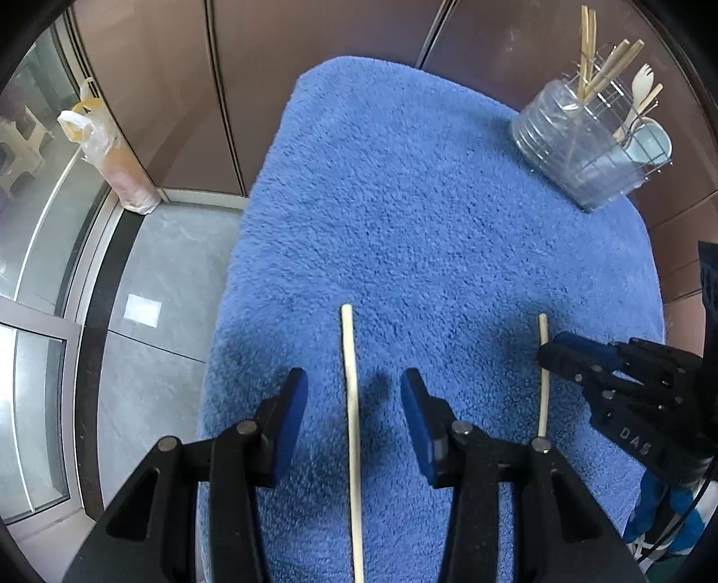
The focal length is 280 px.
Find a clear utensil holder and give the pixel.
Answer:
(584, 148)

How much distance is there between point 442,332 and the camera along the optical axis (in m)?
0.15

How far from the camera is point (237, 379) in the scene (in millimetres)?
125

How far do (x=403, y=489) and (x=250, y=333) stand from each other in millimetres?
119

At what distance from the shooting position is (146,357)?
50.8cm

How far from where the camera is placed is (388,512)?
0.12m

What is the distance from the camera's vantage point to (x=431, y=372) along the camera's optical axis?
0.14 metres

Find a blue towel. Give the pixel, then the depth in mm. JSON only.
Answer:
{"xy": [426, 202], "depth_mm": 168}

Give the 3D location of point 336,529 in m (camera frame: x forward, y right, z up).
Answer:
(0.113, -0.010, -0.125)

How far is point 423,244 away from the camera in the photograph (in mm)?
160

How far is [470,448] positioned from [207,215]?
73.0 cm

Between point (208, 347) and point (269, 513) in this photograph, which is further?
point (208, 347)

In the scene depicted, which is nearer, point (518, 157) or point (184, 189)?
point (518, 157)

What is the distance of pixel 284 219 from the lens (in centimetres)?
14.8

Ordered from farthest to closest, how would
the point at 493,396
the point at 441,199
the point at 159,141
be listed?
the point at 159,141 > the point at 441,199 > the point at 493,396

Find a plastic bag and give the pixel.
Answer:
(108, 148)

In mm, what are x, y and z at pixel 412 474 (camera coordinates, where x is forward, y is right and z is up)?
(128, 31, -95)

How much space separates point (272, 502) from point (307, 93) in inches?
11.24

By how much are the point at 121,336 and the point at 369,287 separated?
2.295 feet

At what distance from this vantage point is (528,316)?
16.5cm

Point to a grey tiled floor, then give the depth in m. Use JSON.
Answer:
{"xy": [157, 269], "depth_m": 0.557}
